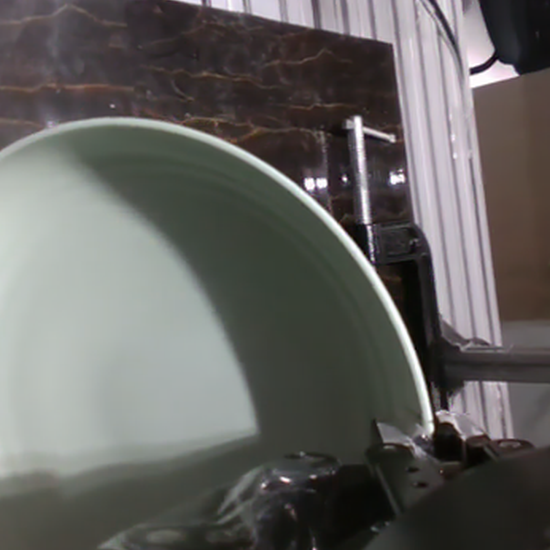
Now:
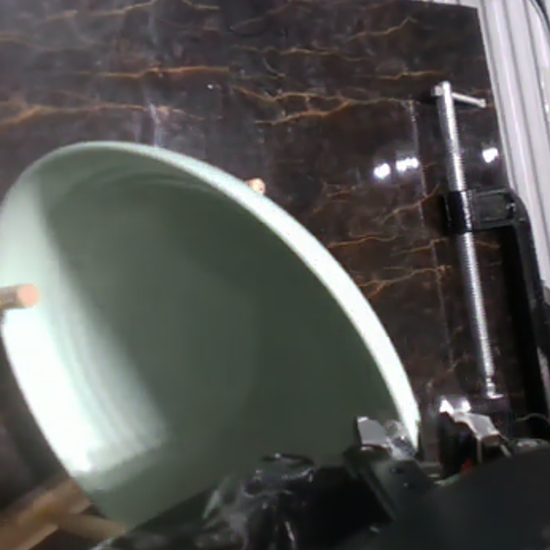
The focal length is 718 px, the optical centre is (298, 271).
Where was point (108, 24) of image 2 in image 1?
[4, 35]
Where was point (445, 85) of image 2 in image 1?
[357, 119]
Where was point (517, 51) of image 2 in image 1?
[428, 89]
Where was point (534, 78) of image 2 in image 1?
[444, 116]
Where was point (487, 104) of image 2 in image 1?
[397, 139]
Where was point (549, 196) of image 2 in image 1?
[451, 231]
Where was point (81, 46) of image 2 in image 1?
out of view
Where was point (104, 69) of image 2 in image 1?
out of view
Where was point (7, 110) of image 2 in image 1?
out of view
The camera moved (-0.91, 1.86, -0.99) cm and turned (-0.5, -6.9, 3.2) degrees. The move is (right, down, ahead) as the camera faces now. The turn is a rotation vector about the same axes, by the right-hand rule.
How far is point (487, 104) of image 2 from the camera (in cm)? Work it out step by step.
In image 1: (397, 139)
Lens distortion: small
Without the rotation = (397, 139) rotated by (0.5, 6.9, -3.2) degrees = (479, 121)
Disparity in y = 121 - 104 = 17 px
Pixels from centre = 121 - 271 = -150 px
Depth = (focal length * move down - pixels from centre * move ahead) / disparity = (718 * 1.86 - (-150) * (-0.99)) / 17 = (1335.48 - 148.5) / 17 = 1186.98 / 17 = 69.8 cm
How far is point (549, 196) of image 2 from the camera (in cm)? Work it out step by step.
In image 1: (451, 231)
Lens distortion: small
Without the rotation = (451, 231) rotated by (0.5, 6.9, -3.2) degrees = (542, 212)
Disparity in y = 212 - 196 = 16 px
Pixels from centre = 212 - 271 = -59 px
Depth = (focal length * move down - pixels from centre * move ahead) / disparity = (718 * 1.86 - (-59) * (-0.99)) / 16 = (1335.48 - 58.41) / 16 = 1277.07 / 16 = 79.8 cm
